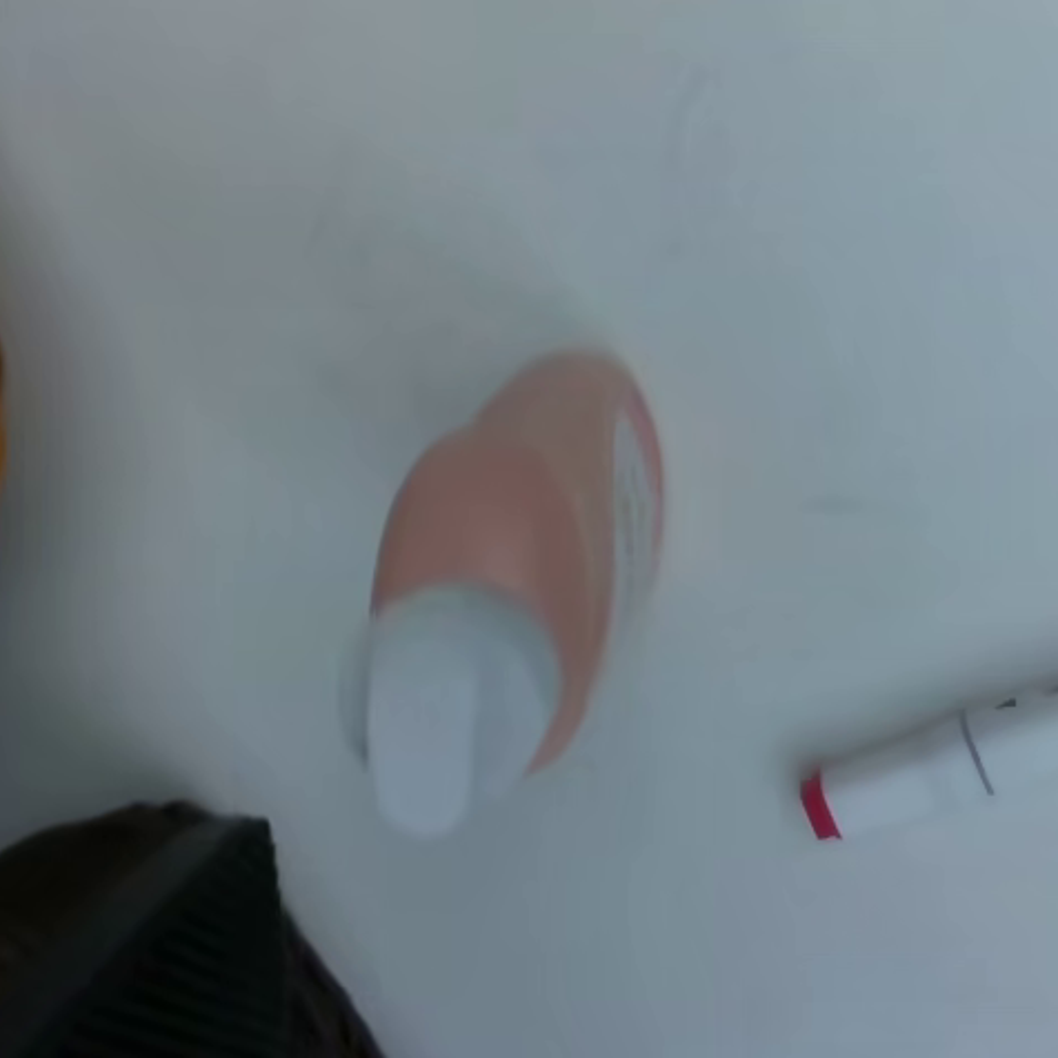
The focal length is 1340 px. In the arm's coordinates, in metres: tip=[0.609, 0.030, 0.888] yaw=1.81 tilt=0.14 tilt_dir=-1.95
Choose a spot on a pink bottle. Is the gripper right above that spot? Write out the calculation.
Pink bottle: pixel (518, 547)
Going straight down, the gripper lands at: (774, 444)
Gap right in the picture ≈ -0.031 m
Gap up in the picture ≈ 0.010 m, ignoring height (the point only appears below the landing spot because of the viewpoint)
Picture right, in the arm's axes = (cos(yaw), sin(yaw)) = (cos(1.81), sin(1.81)) = (-0.237, 0.972)
Picture up, in the arm's axes = (-sin(yaw), cos(yaw)) = (-0.972, -0.237)
Move = gap right * picture right + gap up * picture up = -0.031 * (-0.237, 0.972) + 0.010 * (-0.972, -0.237) = (-0.002, -0.033) m
Target = tip + move = (0.609, 0.030) + (-0.002, -0.033) = (0.607, -0.003) m
Distance to move = sqrt((-0.002)^2 + (-0.033)^2) = 0.033 m
Lined up (within 0.02 m)? 0.033 >= 0.02, so no
